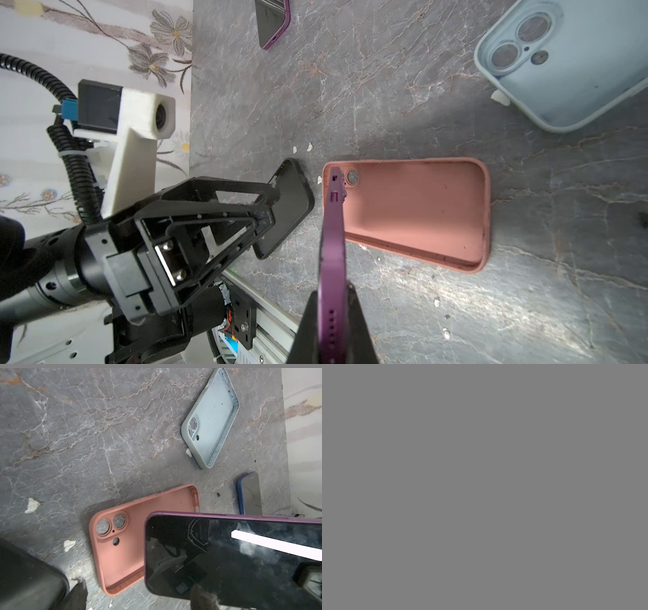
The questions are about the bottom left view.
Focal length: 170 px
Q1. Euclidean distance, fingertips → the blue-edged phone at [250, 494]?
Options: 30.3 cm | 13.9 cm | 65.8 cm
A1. 30.3 cm

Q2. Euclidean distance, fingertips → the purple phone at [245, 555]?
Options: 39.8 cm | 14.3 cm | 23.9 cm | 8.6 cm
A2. 8.6 cm

